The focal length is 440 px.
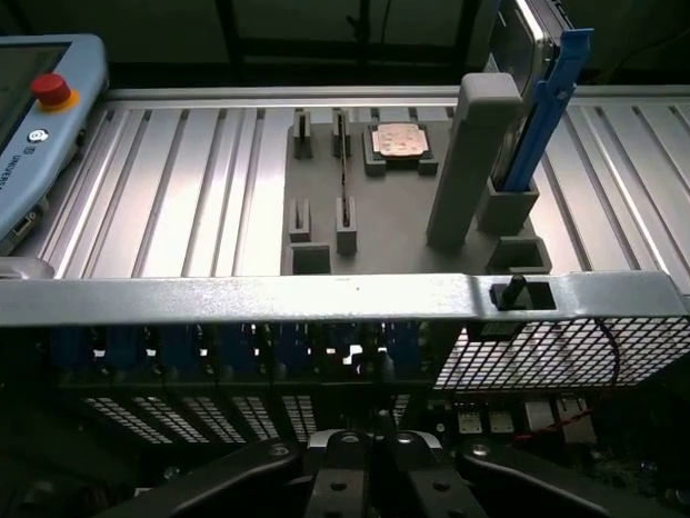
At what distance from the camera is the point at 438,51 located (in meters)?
1.39

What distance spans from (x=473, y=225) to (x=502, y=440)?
0.18 metres

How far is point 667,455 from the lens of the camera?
0.815 feet

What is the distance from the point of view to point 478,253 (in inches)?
13.90

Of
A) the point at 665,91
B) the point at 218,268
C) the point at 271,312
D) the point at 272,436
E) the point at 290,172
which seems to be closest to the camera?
the point at 271,312

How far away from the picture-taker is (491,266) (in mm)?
330

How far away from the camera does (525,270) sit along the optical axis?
0.995 ft

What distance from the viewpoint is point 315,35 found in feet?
4.59

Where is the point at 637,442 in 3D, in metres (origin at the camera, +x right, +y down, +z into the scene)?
(0.171, 0.108, 0.253)

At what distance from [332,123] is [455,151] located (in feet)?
0.66

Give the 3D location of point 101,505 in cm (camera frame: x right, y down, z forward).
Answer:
(-11.6, 11.7, 20.5)

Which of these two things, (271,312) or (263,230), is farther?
(263,230)

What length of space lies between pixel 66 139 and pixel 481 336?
399 mm

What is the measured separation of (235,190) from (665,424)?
1.172 ft

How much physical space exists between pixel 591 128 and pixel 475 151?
259mm

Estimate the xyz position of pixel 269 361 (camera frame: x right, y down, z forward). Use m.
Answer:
(-0.029, 0.039, 0.167)

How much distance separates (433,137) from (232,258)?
0.23 metres

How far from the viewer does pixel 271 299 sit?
13.5 cm

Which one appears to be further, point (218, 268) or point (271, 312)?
point (218, 268)

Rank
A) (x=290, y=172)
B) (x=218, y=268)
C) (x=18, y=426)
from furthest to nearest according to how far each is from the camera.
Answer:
1. (x=290, y=172)
2. (x=218, y=268)
3. (x=18, y=426)

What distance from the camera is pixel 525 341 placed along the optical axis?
180 mm

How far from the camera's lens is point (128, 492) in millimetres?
230

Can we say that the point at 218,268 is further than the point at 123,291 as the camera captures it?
Yes
